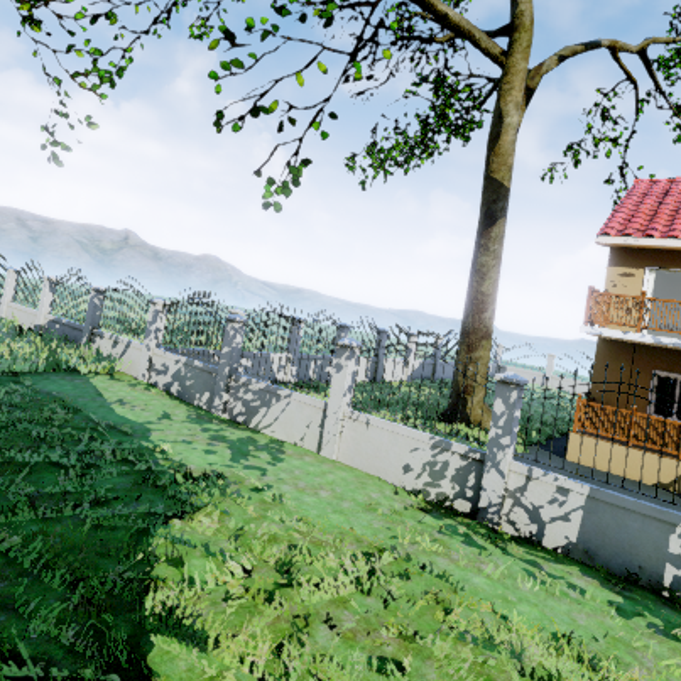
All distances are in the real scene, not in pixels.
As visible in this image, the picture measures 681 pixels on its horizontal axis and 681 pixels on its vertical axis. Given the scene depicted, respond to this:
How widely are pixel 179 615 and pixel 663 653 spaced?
4951mm

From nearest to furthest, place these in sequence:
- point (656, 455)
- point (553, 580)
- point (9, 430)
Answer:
point (553, 580), point (9, 430), point (656, 455)

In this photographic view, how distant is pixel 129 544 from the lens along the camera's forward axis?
590 cm

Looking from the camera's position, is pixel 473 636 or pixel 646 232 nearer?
pixel 473 636

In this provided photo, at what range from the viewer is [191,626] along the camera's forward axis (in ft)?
15.3

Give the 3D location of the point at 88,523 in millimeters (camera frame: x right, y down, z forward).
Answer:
(-2852, 2015, 6056)

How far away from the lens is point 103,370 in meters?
15.0

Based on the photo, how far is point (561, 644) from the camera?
599 centimetres

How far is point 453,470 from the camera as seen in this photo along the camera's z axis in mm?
10025

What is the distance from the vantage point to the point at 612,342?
59.6 ft

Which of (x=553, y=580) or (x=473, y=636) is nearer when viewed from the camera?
(x=473, y=636)

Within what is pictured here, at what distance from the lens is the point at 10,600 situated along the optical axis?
179 inches

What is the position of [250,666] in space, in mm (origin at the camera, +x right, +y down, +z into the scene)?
(-756, 2538, 4620)

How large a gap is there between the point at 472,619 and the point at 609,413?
13.8 metres

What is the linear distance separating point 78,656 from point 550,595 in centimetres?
535

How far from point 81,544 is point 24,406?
556 cm

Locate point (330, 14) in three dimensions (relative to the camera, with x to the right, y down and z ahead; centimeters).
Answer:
(-12, -387, 597)

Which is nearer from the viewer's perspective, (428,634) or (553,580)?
(428,634)

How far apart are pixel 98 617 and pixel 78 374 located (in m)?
10.6

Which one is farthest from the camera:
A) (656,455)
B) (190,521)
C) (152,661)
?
(656,455)

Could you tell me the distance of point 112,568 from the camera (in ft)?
17.9

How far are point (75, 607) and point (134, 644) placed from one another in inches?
27.1

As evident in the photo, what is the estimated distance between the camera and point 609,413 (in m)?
18.2
